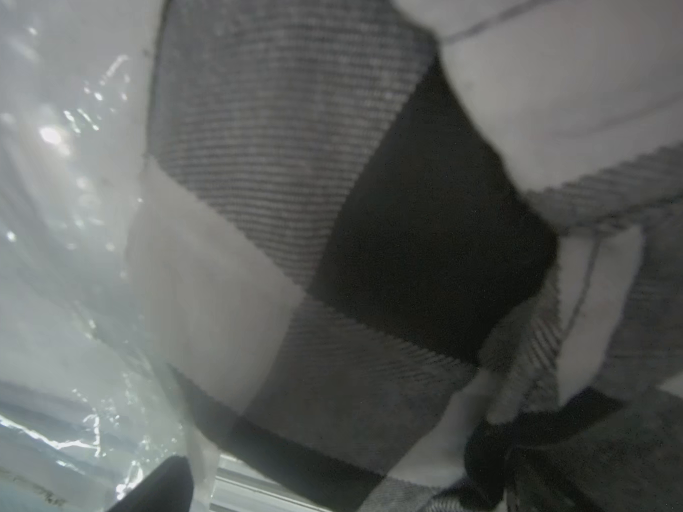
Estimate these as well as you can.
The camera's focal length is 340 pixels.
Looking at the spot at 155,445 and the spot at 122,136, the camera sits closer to the spot at 122,136.
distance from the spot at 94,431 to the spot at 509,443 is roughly 16 centimetres
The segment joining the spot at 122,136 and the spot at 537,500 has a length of 12 centimetres.
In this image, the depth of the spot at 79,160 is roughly 8 centimetres.
